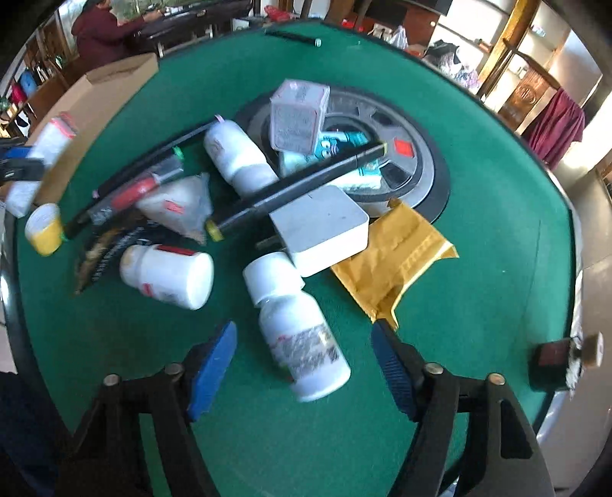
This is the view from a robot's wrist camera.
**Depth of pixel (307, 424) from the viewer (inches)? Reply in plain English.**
Depth: 4.9 inches.

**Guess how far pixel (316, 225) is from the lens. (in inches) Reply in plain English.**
Looks like 5.3 inches.

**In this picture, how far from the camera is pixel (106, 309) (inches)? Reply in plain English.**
Approximately 5.3 inches.

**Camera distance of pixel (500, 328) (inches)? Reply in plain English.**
Pixel (500, 328) sits about 6.1 inches away.

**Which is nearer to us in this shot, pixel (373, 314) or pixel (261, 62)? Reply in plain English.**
pixel (373, 314)

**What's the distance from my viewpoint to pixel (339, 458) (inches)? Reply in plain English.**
4.5 inches from the camera.

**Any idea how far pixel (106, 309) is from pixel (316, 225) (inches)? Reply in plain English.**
approx 6.9 inches

